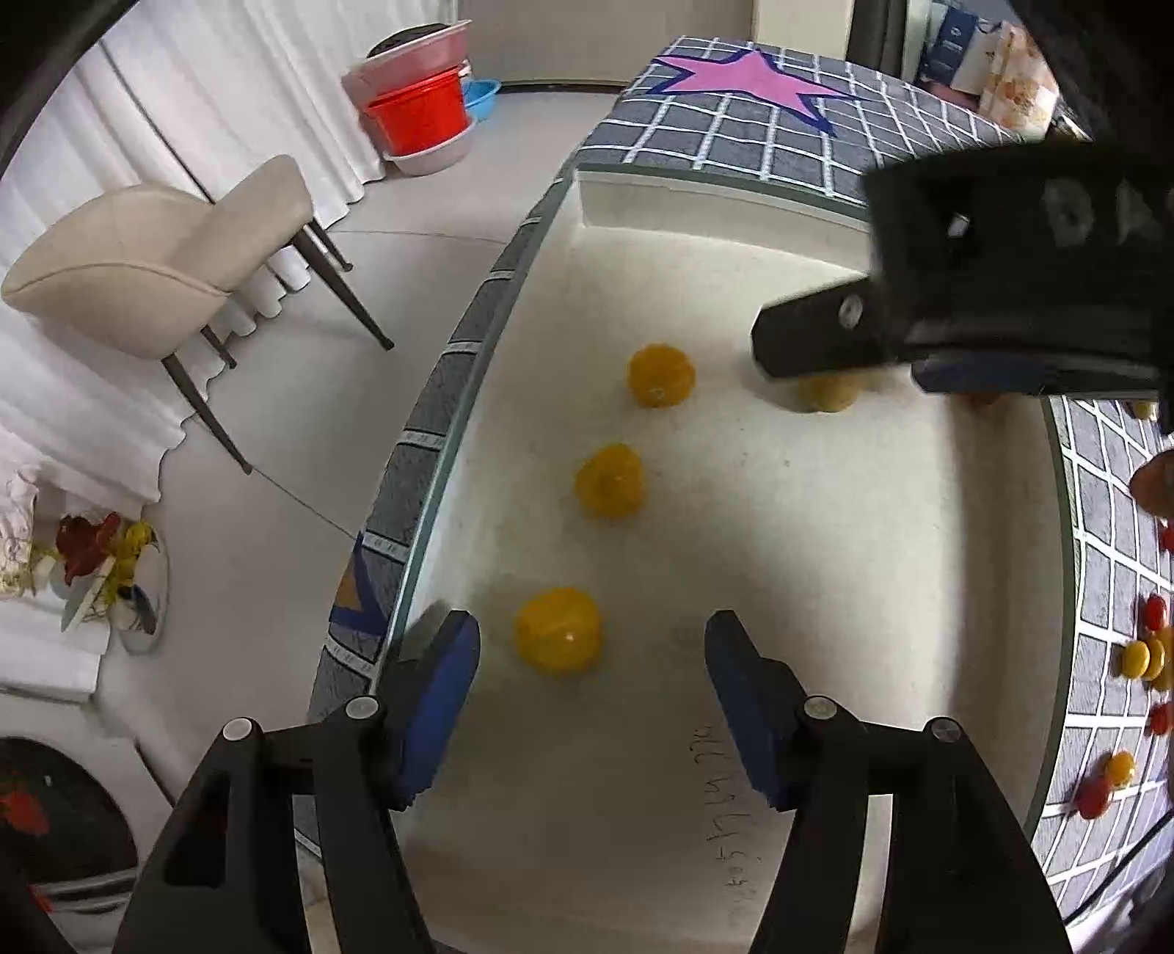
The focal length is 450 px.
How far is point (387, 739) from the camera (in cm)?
6.7
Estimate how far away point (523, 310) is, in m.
0.142
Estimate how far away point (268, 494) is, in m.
0.818
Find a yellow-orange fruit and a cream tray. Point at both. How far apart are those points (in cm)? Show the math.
Yellow-orange fruit: at (559, 641), depth ≈ 11.1 cm
Cream tray: at (843, 660), depth ≈ 11.8 cm
Gap across the image ≈ 8.7 cm
Depth gap = 11.8 - 11.1 = 0.7 cm
Straight-line distance = √(gap across the image² + depth gap²) = √(8.7² + 0.7²) = 8.7 cm
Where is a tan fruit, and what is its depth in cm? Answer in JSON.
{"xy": [827, 392], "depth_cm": 13.2}
